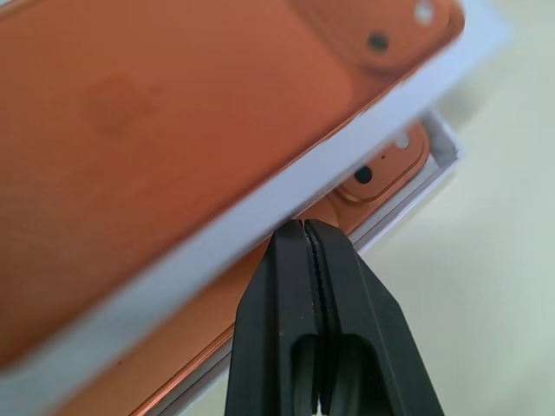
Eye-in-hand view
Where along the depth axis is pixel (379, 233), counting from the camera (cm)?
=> 12.8 cm.
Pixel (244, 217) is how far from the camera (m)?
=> 0.082 m.
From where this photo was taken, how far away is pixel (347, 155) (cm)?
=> 9.0 cm.
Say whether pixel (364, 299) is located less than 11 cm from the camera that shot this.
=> Yes.
